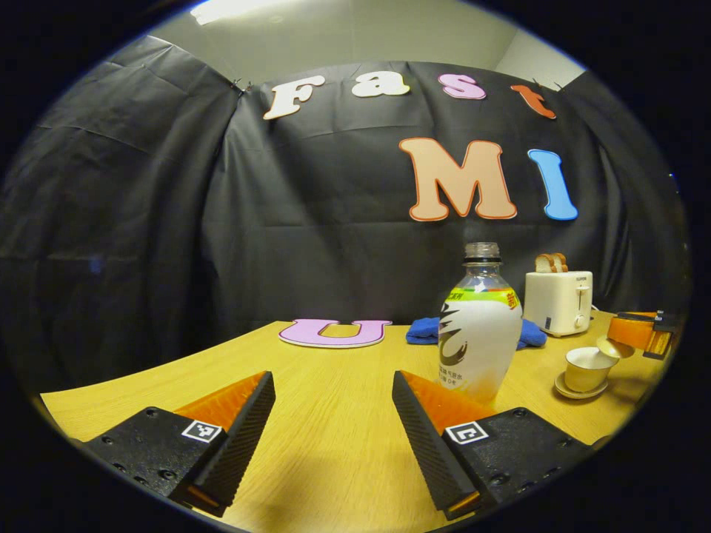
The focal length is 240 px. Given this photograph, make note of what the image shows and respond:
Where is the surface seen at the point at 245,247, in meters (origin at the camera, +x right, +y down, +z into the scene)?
(-0.406, -0.081, 0.809)

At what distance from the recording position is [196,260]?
71.1 cm

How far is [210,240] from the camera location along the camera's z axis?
74.1cm

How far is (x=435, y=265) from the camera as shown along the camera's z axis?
0.73 m

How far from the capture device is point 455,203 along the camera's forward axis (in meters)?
0.68

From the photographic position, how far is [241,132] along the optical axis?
819 millimetres

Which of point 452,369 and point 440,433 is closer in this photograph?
point 440,433

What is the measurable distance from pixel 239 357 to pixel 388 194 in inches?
26.57

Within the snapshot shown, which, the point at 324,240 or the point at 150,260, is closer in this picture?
the point at 150,260

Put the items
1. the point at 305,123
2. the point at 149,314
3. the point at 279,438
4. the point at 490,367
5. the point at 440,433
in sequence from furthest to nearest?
the point at 305,123, the point at 149,314, the point at 279,438, the point at 490,367, the point at 440,433

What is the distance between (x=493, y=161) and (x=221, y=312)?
113.9cm

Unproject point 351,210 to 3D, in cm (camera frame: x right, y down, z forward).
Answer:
(-1.2, -21.2, 77.0)

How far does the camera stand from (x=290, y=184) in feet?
2.68

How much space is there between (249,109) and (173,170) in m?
0.58

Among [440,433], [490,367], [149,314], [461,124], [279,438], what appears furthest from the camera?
[461,124]

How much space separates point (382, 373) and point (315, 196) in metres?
0.68

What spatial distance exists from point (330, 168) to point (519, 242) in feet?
2.33

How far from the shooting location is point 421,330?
54.1 centimetres

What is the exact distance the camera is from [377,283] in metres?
0.78

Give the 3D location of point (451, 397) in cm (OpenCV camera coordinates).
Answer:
(5.3, 7.9, 10.1)

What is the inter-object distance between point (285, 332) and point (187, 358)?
12.11 inches

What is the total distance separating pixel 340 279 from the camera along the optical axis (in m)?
0.80

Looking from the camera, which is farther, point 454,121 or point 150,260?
point 454,121
